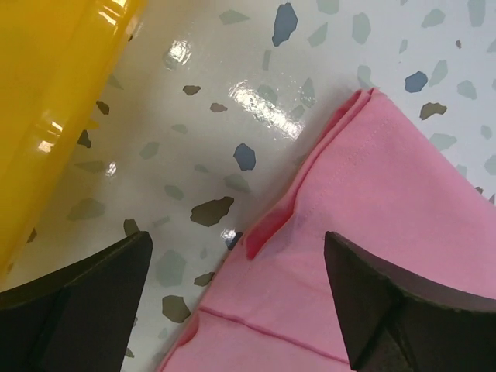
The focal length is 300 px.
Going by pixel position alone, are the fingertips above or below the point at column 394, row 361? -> above
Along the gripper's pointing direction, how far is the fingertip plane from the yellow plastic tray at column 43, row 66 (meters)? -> 0.06 meters
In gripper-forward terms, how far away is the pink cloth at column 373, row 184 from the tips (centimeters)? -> 5 centimeters
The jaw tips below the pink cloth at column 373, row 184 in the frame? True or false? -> true
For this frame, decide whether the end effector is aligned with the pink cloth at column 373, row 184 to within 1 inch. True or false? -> false
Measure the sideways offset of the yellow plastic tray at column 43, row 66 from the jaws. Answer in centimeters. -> left by 9 centimeters
